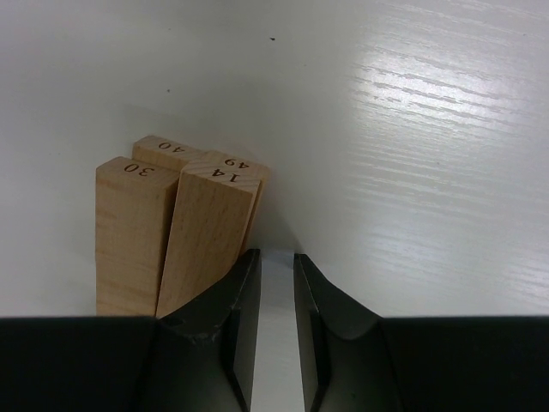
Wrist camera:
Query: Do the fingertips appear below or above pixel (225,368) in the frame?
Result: In the frame, the fingertips are above pixel (225,368).
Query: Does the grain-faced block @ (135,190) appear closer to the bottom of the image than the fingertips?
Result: No.
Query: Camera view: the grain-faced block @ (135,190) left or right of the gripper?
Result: Easy: left.
